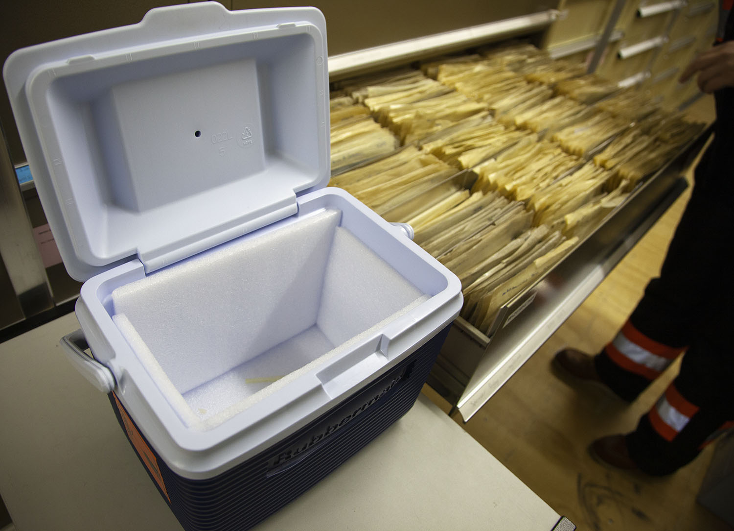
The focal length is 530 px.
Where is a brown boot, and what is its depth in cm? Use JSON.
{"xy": [581, 372], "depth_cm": 134.5}
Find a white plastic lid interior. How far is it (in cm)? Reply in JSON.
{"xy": [182, 136], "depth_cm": 56.6}
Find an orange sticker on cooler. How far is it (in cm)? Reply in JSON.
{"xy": [142, 447], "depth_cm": 51.3}
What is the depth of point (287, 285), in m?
0.682
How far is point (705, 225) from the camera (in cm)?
96.5
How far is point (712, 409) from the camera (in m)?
0.953
